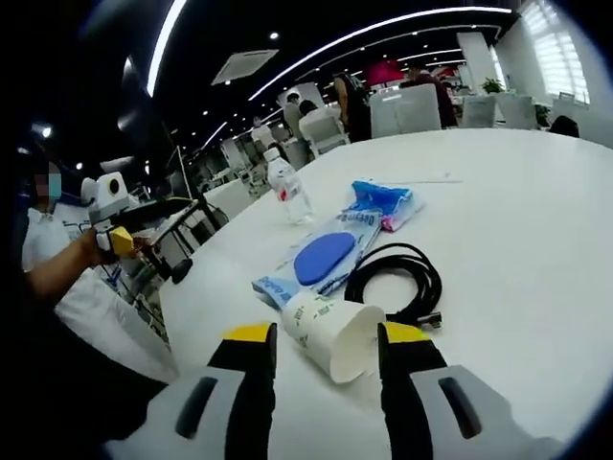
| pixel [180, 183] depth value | 0.75 metres |
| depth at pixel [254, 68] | 2.79 metres |
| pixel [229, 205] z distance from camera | 2.13 metres |
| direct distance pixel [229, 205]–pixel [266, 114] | 4.21 metres |
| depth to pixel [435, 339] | 0.15 metres |
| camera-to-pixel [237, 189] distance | 2.18 metres |
